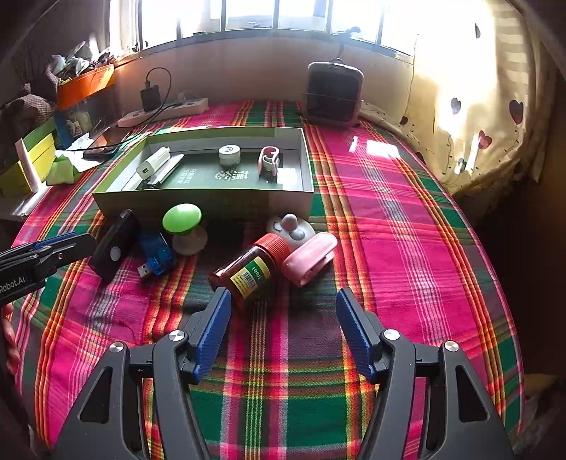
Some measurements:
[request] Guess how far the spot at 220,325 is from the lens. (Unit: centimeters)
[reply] 9.5
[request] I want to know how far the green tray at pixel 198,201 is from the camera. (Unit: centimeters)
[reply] 18.5
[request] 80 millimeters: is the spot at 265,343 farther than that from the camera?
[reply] yes
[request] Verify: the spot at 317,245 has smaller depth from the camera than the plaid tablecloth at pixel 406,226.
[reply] yes
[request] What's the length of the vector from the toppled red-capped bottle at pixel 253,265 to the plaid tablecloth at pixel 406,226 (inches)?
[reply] 6.8
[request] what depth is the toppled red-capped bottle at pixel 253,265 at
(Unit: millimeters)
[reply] 139
